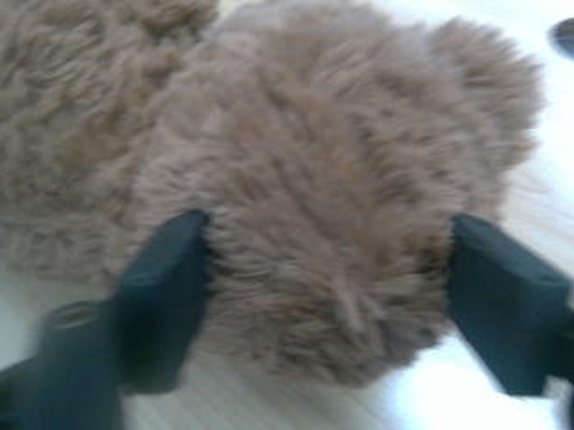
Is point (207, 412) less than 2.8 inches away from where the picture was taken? no
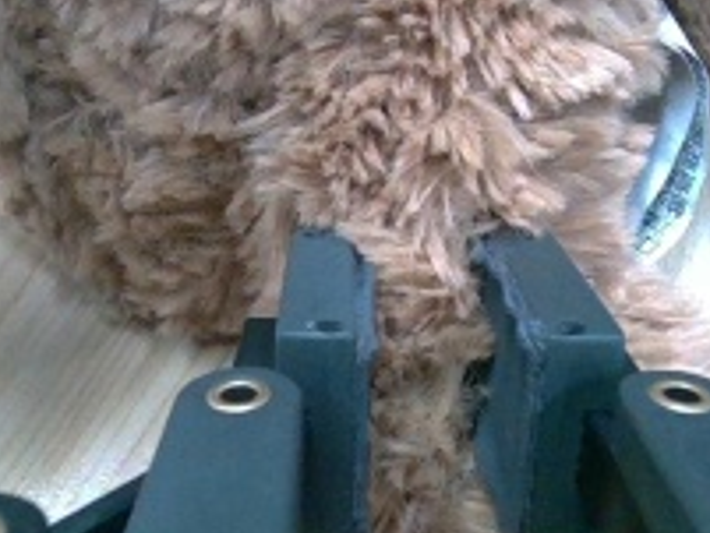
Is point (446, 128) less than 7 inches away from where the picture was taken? yes
